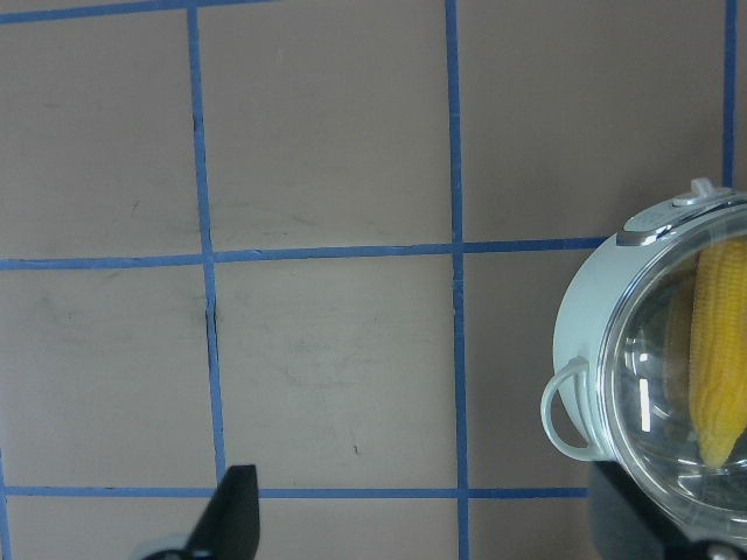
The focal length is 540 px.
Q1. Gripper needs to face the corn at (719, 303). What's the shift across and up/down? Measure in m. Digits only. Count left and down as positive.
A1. (-0.245, -0.015)

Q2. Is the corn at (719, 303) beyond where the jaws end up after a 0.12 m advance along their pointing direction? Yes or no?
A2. Yes

